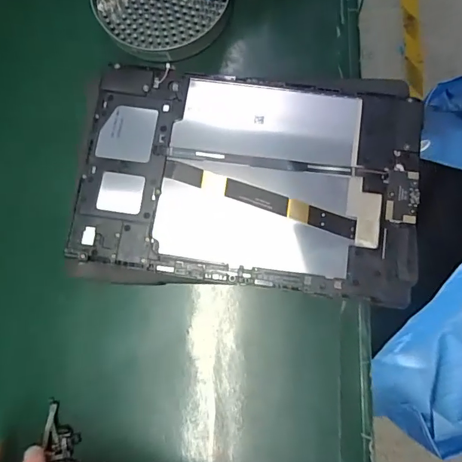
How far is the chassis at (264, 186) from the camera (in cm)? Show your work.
Opposite edges: (80, 166), (419, 197)
Real span ≈ 24.4 cm
Apparent span = √((419 - 80)² + (197 - 166)²) = 340 px
Focal length ≈ 430 px
Distance from the camera = focal length · real span / apparent span = 430 · 24.4 / 340 = 30.9 cm
